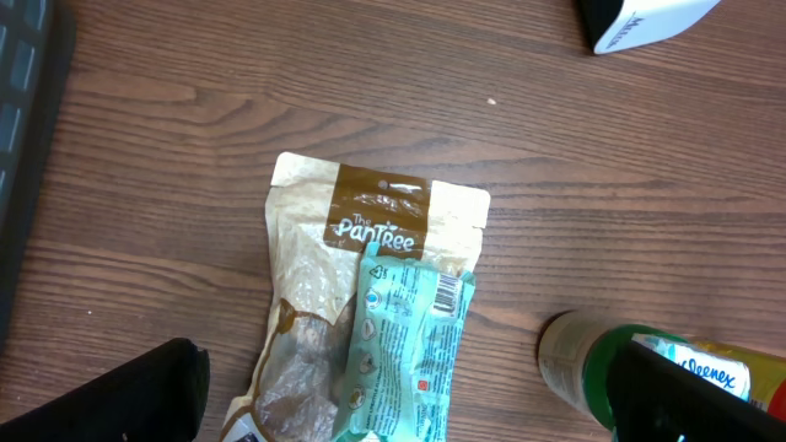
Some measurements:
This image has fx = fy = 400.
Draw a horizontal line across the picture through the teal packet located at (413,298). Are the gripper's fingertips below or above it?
The gripper's fingertips appear below the teal packet located at (413,298) in the picture.
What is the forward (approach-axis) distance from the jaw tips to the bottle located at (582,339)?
Something like 11.8 cm.
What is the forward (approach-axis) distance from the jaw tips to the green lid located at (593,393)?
Something like 8.6 cm.
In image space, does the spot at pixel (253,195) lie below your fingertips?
No.
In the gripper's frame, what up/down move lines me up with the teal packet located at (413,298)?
Go 8.1 cm down.
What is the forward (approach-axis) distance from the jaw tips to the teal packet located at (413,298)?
Something like 13.2 cm.
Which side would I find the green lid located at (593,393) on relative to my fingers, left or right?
Right, judging by the image.
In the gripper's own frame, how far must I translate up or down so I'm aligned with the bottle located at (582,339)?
In the gripper's own frame, the vertical correction needed to align with the bottle located at (582,339) is 10.1 cm down.
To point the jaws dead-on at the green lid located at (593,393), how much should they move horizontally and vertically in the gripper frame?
Move the gripper 11.2 cm right and 11.1 cm down.
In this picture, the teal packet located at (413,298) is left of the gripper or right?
Right.
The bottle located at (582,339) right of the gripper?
Yes.
